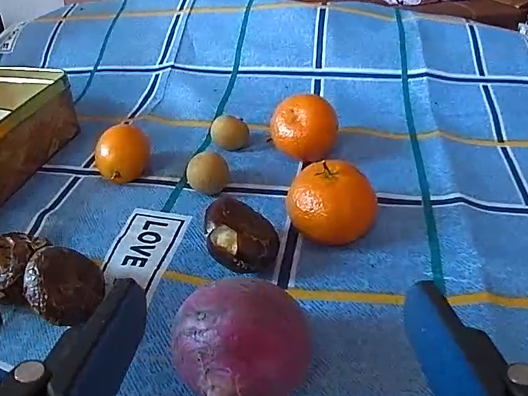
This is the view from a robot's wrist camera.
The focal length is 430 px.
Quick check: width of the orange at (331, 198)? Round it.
5 cm
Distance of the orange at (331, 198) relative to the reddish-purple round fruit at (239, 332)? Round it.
10 cm
